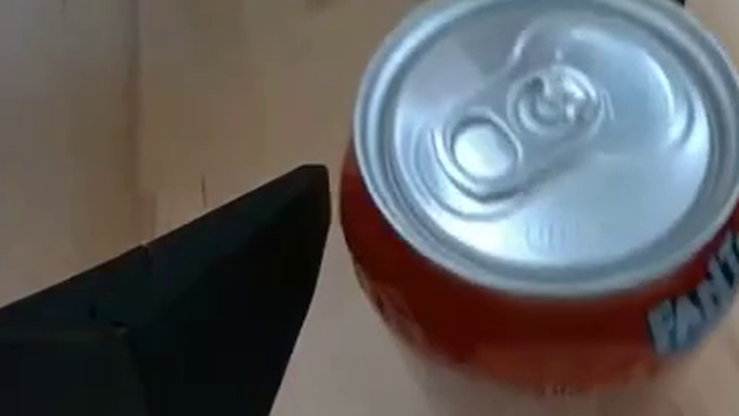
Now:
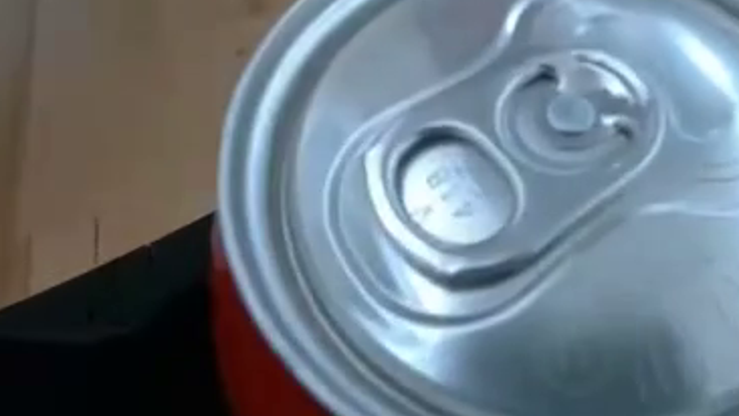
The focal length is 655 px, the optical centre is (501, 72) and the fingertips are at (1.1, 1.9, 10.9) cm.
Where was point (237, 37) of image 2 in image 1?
[305, 26]
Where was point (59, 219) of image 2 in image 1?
[174, 175]
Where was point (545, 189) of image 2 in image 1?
[533, 149]
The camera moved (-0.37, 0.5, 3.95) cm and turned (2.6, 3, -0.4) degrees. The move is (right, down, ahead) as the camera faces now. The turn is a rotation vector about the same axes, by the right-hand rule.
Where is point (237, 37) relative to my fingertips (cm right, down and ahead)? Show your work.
Match in image 1: (305, 26)
Lens distortion: small
Without the rotation = (305, 26) rotated by (-2.6, -3, 0.4) degrees = (268, 54)
Shift in x = 268 − 237 = 31 px
Pixels from centre = 268 − 501 = -233 px
Depth = (focal length × move right − pixels from centre × move ahead) ÷ shift = (655 × (-0.37) − (-233) × 3.95) ÷ 31 = (-242.35 − (-920.35)) ÷ 31 = 678 ÷ 31 = 21.9 cm
Right of the camera = (x − centre x) × depth ÷ focal length = (237 − 501) × 21.9 ÷ 655 = -8.8 cm
Down from the camera = (y − centre y) × depth ÷ focal length = (37 − 72) × 21.9 ÷ 655 = -1.2 cm
Offset = (right, down, depth) − fingertips = (-8.8, -1.2, 21.9) − (1.1, 1.9, 10.9) = (-9.9, -3.1, 11.0) cm
Between the fingers? no
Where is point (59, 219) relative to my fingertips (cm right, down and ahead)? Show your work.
Match in image 1: (174, 175)
Lens distortion: small
Without the rotation = (174, 175) rotated by (-2.6, -3, 0.4) degrees = (126, 207)
Shift in x = 126 − 59 = 67 px
Pixels from centre = 126 − 501 = -375 px
Depth = (focal length × move right − pixels from centre × move ahead) ÷ shift = (655 × (-0.37) − (-375) × 3.95) ÷ 67 = (-242.35 − (-1481.25)) ÷ 67 = 1238.9 ÷ 67 = 18.5 cm
Right of the camera = (x − centre x) × depth ÷ focal length = (59 − 501) × 18.5 ÷ 655 = -12.5 cm
Down from the camera = (y − centre y) × depth ÷ focal length = (219 − 72) × 18.5 ÷ 655 = 4.2 cm
Offset = (right, down, depth) − fingertips = (-12.5, 4.2, 18.5) − (1.1, 1.9, 10.9) = (-13.6, 2.3, 7.6) cm
Between the fingers? no
